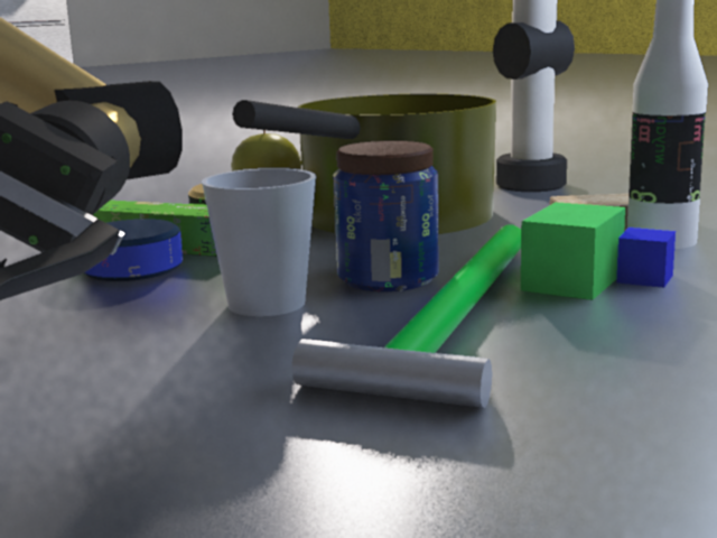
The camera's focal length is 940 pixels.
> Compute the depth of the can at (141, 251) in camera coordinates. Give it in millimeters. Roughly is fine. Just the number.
765
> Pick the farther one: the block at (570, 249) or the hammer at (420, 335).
block
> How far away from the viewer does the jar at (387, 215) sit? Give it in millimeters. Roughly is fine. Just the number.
697
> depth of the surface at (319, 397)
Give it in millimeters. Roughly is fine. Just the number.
531
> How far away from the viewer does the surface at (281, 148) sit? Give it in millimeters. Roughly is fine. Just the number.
1046
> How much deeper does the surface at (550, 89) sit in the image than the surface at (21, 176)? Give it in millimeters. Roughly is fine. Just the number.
557
